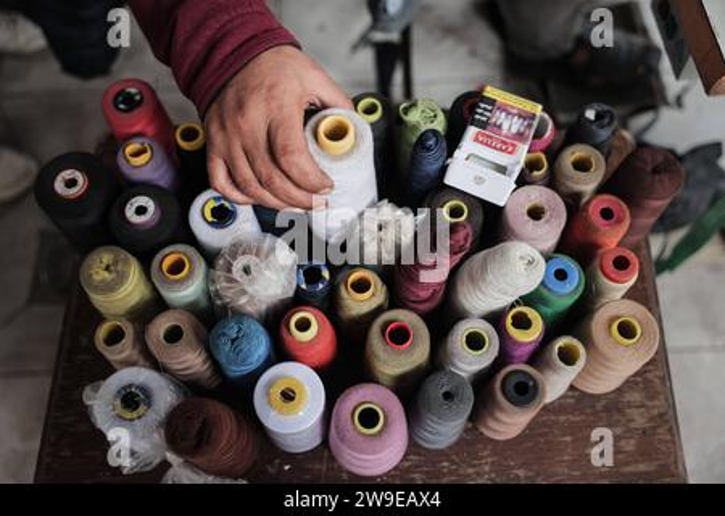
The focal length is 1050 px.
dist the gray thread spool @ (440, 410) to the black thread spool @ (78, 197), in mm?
382mm
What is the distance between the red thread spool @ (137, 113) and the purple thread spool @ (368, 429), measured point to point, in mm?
380mm
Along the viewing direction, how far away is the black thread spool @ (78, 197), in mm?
960mm
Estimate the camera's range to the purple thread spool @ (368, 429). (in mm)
898mm
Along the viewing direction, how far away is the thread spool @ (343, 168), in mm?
893mm
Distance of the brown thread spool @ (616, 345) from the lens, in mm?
919mm
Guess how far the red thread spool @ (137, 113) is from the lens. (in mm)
1014mm
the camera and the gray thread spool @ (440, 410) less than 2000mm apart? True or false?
True
